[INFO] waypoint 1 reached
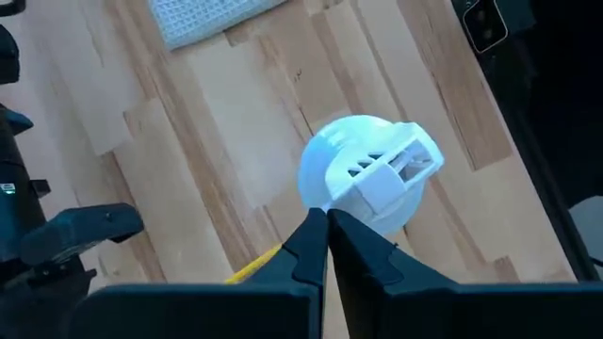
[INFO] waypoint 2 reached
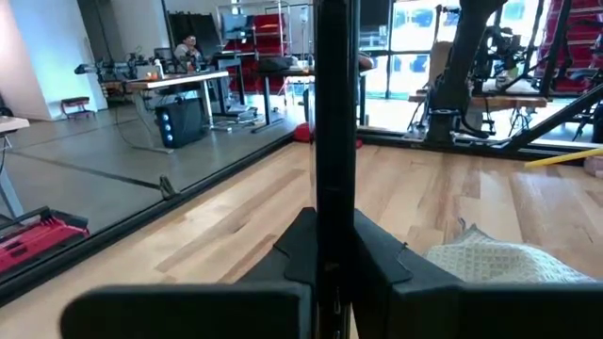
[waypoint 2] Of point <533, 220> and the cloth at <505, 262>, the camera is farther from point <533, 220>.
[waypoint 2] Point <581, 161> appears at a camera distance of 23 inches.
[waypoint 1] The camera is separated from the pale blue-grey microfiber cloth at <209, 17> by 13 inches.
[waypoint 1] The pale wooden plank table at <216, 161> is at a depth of 13 inches.
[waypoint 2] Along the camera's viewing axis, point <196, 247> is 16 inches out.
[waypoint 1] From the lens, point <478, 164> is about 12 inches away.
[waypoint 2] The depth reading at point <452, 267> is 12 inches.
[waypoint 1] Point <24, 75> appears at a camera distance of 13 inches.
